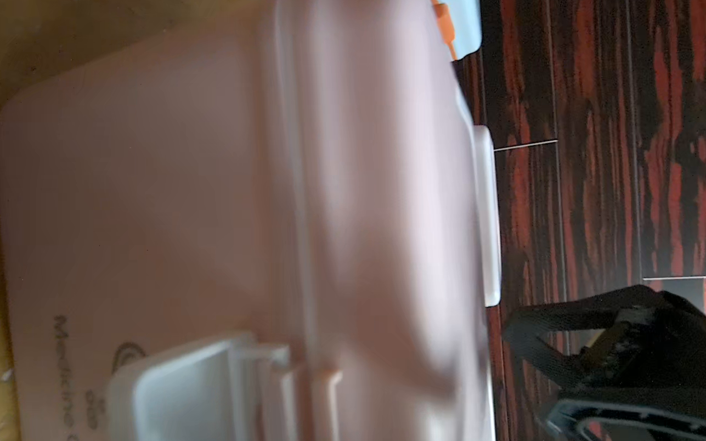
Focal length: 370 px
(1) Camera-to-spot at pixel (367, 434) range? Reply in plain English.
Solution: About 7.9 cm from the camera.
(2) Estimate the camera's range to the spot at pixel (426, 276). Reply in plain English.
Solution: About 7.8 cm.
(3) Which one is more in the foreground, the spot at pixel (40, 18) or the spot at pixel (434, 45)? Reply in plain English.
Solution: The spot at pixel (434, 45), by the look of it.
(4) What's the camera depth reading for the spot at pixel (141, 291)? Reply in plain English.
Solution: 10.5 cm, roughly.
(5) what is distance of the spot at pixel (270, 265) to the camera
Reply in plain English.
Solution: About 8.5 cm.
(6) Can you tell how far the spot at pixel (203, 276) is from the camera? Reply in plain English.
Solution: Maybe 9.5 cm.
